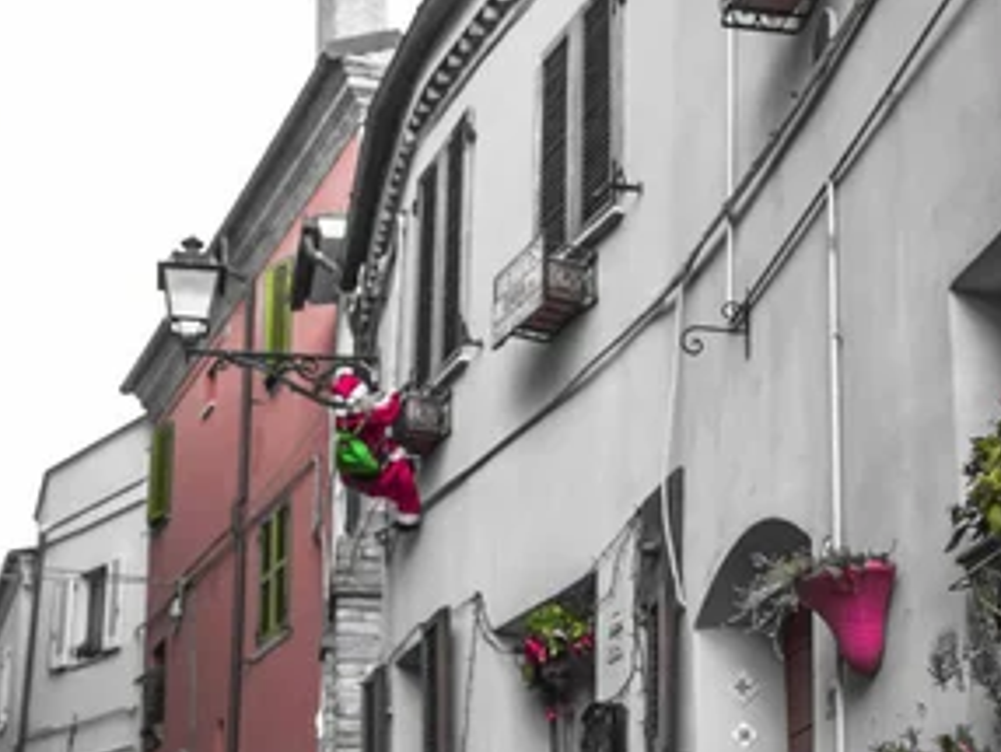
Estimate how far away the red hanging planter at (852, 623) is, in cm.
575.8
